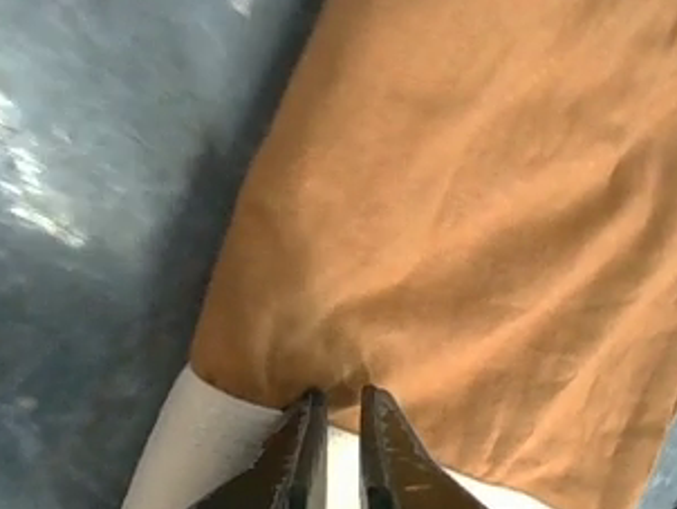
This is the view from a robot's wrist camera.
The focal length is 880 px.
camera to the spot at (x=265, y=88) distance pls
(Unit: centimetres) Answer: Its depth is about 13.4 centimetres.
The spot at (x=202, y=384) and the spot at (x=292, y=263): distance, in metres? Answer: roughly 0.023 metres
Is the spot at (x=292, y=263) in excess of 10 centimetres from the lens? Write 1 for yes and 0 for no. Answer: 1
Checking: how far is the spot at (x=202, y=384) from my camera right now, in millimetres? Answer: The depth is 135 millimetres.
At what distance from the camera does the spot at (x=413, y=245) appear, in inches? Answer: Looks like 6.1 inches.
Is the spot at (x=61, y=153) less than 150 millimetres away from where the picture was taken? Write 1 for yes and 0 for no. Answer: 1
